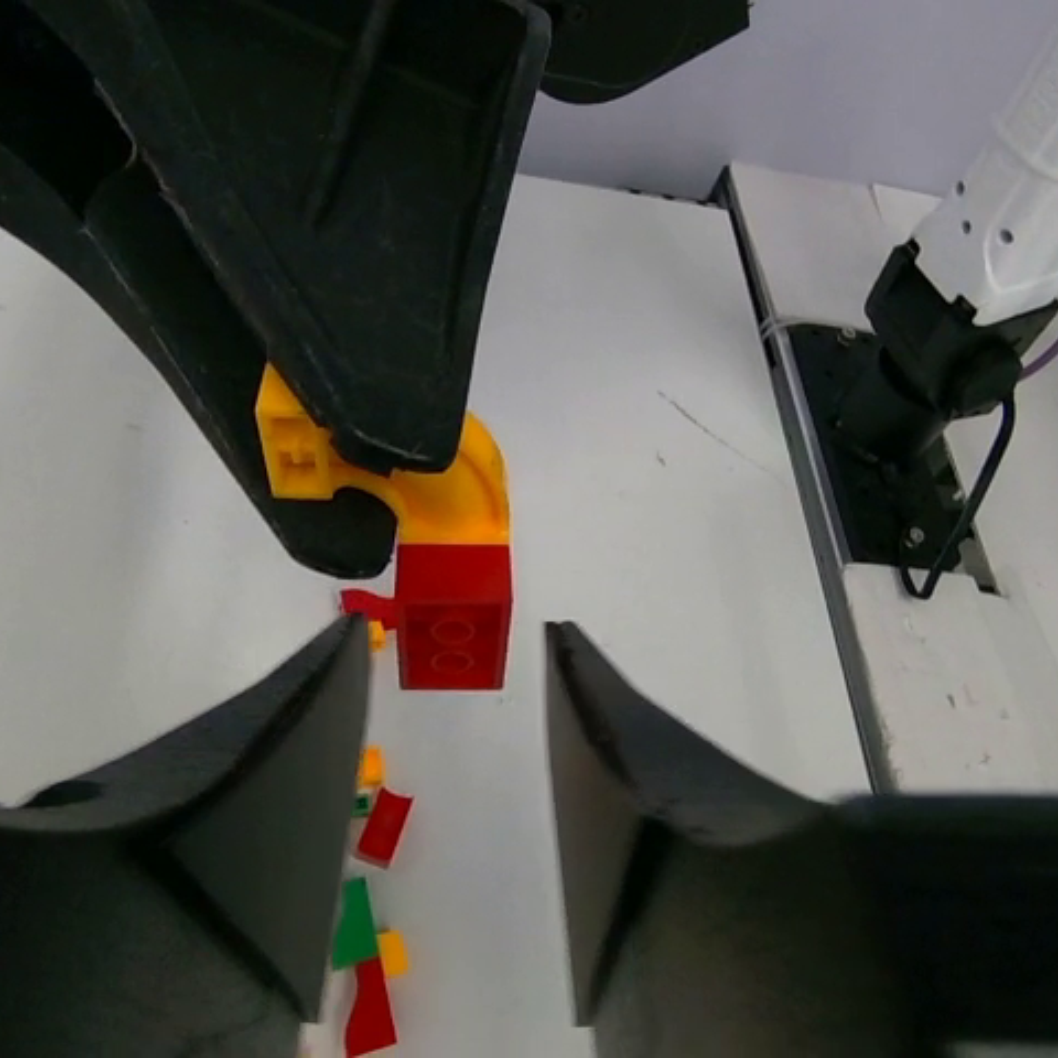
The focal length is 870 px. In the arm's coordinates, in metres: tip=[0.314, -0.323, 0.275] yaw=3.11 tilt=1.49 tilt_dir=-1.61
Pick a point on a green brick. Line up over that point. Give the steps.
Green brick: pixel (355, 937)
Spot straight below the gripper: (454, 636)
Offset right in the image ≈ -0.009 m
Offset up in the image ≈ -0.007 m
Image right, in the arm's axes = (cos(yaw), sin(yaw)) = (cos(3.11), sin(3.11)) = (-1.000, 0.032)
Image up, in the arm's axes = (-sin(yaw), cos(yaw)) = (-0.032, -1.000)
Move = offset right × image right + offset up × image up = -0.009 × (-1.000, 0.032) + (-0.007) × (-0.032, -1.000) = (0.009, 0.007) m
Target = tip + move = (0.314, -0.323) + (0.009, 0.007) = (0.323, -0.316) m
Length of the move = √(0.009² + 0.007²) = 0.011 m
Lined up before moving (within 0.02 m)? 0.011 < 0.02, so yes
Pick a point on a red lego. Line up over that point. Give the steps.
Red lego: pixel (382, 836)
Spot straight below the gripper: (454, 636)
Offset right in the image ≈ -0.002 m
Offset up in the image ≈ 0.034 m (as if seen from straight overhead; perspective puts the point's pixel below the landing spot)
Image right, in the arm's axes = (cos(yaw), sin(yaw)) = (cos(3.11), sin(3.11)) = (-1.000, 0.032)
Image up, in the arm's axes = (-sin(yaw), cos(yaw)) = (-0.032, -1.000)
Move = offset right × image right + offset up × image up = -0.002 × (-1.000, 0.032) + 0.034 × (-0.032, -1.000) = (0.001, -0.034) m
Target = tip + move = (0.314, -0.323) + (0.001, -0.034) = (0.315, -0.357) m
Length of the move = √(0.001² + (-0.034)²) = 0.034 m
Lined up before moving (within 0.02 m)? 0.034 ≥ 0.02, so no
